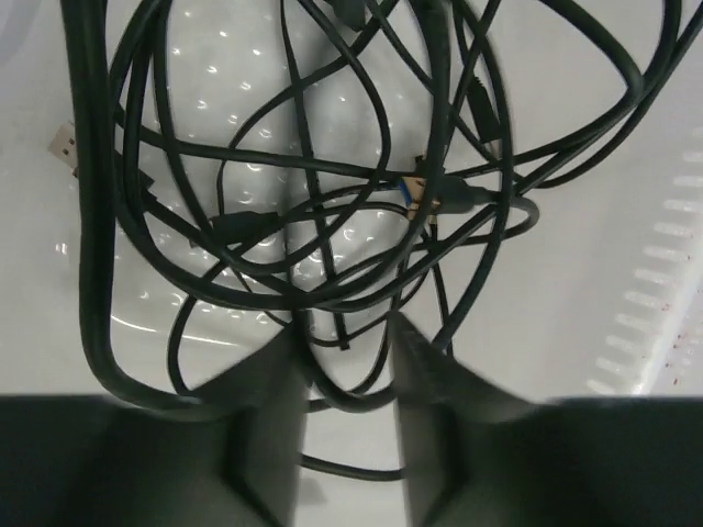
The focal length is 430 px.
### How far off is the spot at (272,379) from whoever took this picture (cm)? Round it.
About 9 cm

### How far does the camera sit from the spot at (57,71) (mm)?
About 175 mm

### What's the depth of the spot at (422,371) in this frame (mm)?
About 91 mm

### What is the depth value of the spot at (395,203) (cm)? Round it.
About 27 cm

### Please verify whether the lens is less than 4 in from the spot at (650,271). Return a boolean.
False

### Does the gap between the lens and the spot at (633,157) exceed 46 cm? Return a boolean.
False

